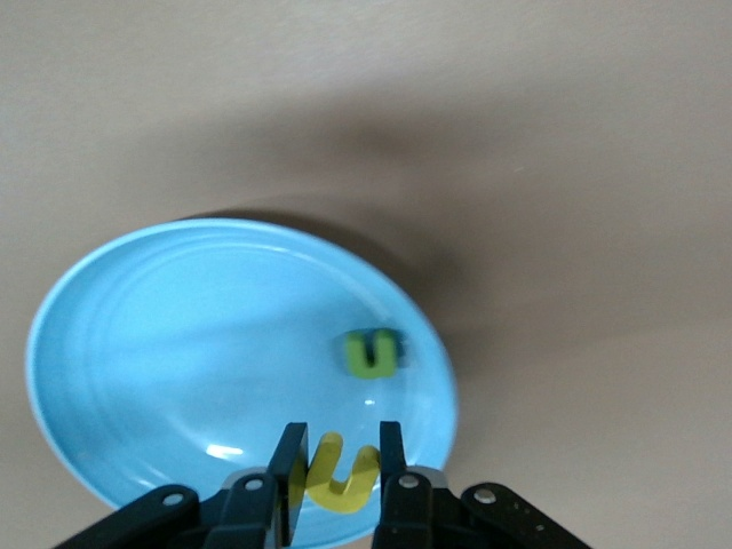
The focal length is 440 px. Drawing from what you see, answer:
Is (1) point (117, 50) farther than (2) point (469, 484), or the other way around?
(2) point (469, 484)

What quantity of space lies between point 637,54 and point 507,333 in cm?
12.9

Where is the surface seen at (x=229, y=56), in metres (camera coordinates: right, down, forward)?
(-0.054, -0.087, 0.171)

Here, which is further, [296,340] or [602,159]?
[296,340]

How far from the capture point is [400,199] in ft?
0.63

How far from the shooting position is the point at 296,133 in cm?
18.2

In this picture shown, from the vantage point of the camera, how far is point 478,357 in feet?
0.74

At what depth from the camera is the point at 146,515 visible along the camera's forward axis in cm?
10.2

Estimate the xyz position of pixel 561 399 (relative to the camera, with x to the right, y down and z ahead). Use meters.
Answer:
(0.103, 0.064, 0.236)

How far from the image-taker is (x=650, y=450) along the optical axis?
25.0 cm

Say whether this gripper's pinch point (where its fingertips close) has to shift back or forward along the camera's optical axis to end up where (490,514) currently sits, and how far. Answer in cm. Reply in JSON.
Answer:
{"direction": "back", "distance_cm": 6.2}

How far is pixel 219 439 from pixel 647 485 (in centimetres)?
25.1

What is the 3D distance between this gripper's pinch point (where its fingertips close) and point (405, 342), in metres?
0.06

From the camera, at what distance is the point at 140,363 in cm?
22.2

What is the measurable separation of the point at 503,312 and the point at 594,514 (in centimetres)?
15.9

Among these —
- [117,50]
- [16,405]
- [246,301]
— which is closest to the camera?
[117,50]

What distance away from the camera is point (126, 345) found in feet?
0.71

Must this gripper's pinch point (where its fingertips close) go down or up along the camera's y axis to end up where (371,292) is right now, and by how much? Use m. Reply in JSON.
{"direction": "up", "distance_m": 0.057}

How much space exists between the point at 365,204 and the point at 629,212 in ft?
0.38

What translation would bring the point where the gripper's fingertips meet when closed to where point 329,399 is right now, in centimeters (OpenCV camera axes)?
(-1.0, 0.0, 6.5)

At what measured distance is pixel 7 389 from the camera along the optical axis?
0.24 metres

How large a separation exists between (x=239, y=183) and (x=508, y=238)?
121 millimetres

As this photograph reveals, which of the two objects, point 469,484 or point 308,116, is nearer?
point 308,116

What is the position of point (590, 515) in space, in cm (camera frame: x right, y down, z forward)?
(13.7, 14.6, 27.2)

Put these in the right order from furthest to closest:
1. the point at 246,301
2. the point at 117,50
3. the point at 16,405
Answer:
the point at 16,405
the point at 246,301
the point at 117,50

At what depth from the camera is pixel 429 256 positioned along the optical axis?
204 mm

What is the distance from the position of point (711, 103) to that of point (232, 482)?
0.22 meters
